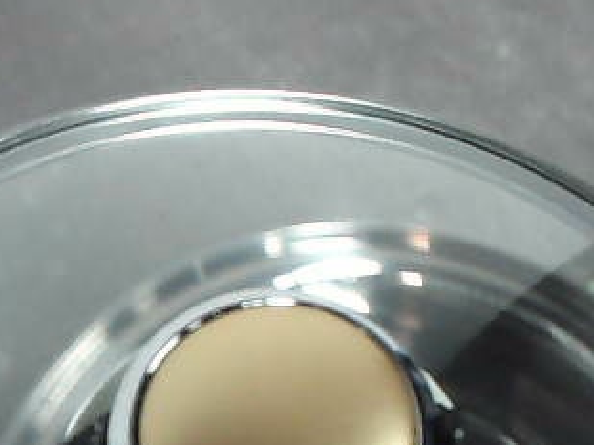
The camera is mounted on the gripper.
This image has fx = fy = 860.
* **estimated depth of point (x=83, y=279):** 19.3cm
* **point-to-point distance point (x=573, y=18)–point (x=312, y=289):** 51.0cm
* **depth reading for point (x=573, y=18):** 63.5cm
